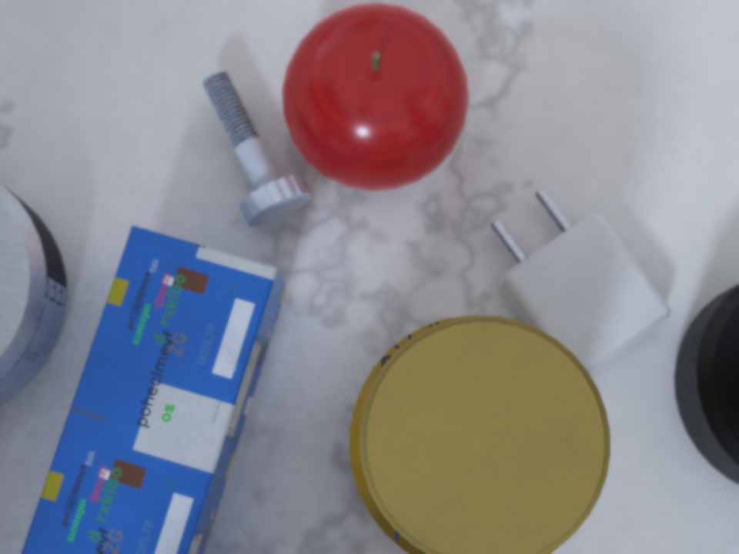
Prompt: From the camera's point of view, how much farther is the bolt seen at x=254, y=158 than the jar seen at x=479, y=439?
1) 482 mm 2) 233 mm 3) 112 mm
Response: 3

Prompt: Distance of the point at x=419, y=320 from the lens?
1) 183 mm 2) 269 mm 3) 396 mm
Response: 3

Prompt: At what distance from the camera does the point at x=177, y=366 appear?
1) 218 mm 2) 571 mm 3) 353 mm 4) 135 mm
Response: 3

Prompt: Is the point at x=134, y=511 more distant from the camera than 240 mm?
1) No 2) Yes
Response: 2

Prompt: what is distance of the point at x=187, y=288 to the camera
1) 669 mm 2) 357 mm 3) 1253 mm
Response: 2

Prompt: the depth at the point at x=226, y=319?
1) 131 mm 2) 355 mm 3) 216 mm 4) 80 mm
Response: 2

